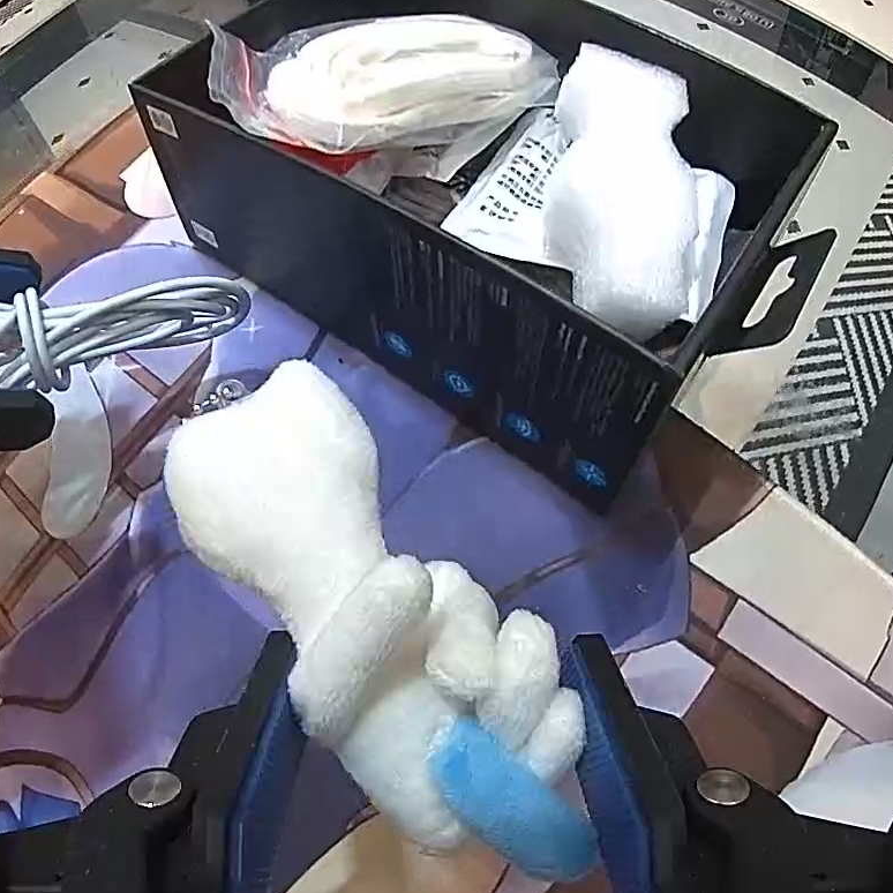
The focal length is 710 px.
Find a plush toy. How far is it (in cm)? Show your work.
Location: (444, 710)
Endpoints: (300, 723), (467, 574)
Span in the image = √((467 - 300)² + (723 - 574)²) = 224 px
Physical span ≈ 3.2 cm
Distance from the camera = focal length × physical span / span in the image = 710 × 3.2 / 224 = 10.1 cm
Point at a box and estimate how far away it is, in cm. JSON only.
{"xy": [495, 340], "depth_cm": 15.9}
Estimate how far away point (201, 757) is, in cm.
8.1
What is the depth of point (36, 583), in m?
0.194
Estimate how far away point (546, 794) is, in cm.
8.8
